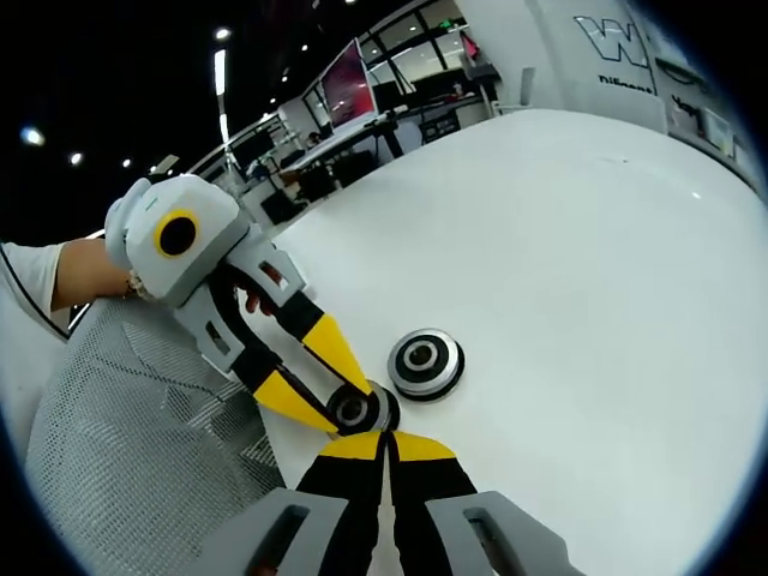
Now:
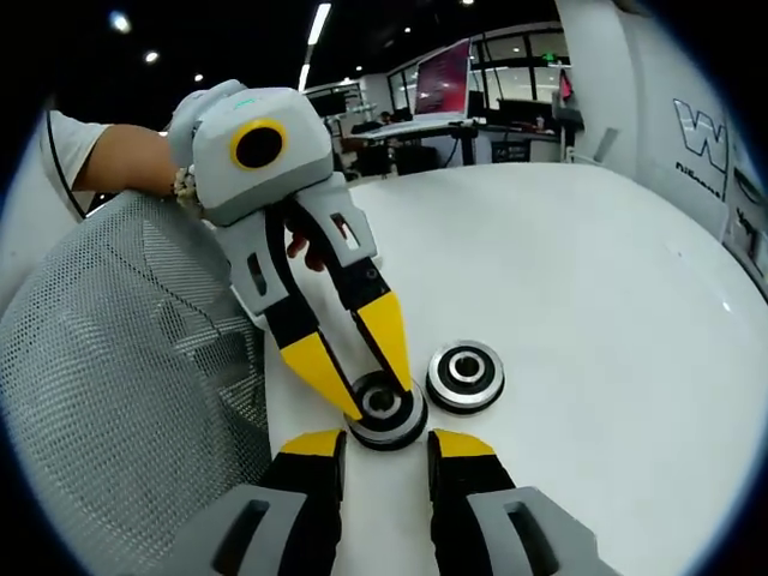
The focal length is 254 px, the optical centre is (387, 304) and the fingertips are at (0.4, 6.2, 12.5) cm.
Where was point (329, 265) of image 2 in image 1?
[271, 310]
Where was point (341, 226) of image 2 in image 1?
[270, 271]
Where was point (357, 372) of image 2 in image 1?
[328, 392]
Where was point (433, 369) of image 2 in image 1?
[392, 367]
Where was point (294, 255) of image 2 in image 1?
[253, 309]
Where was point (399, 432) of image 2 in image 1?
[373, 432]
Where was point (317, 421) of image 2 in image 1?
[314, 446]
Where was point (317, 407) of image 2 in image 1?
[308, 433]
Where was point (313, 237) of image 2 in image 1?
[253, 289]
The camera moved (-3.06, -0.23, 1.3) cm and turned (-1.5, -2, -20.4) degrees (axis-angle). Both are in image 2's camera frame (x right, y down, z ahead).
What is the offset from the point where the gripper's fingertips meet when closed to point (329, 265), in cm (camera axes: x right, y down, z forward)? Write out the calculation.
In image 1: (271, 310)
Lens distortion: too large to triangulate
Estimated depth: about 13.5 cm
Right of the camera = (x - centre x) * depth / focal length = (329 - 387) * 13.5 / 254 = -3.1 cm
Down from the camera = (y - centre y) * depth / focal length = (265 - 304) * 13.5 / 254 = -2.1 cm
From the fingertips = (right, down, depth) - fingertips = (-3.1, -2.1, 13.5) - (0.4, 6.2, 12.5) = (-3.5, -8.3, 1.0) cm
Would closing now pinch that exact spot? no
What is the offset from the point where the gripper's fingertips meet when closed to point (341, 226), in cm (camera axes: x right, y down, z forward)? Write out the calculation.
In image 1: (270, 271)
Lens distortion: too large to triangulate
Estimated depth: about 13.7 cm
Right of the camera: about -2.6 cm
Down from the camera: about -4.4 cm
From the fingertips = (right, down, depth) - fingertips = (-2.6, -4.4, 13.7) - (0.4, 6.2, 12.5) = (-3.0, -10.6, 1.2) cm
Would closing now pinch that exact spot? no
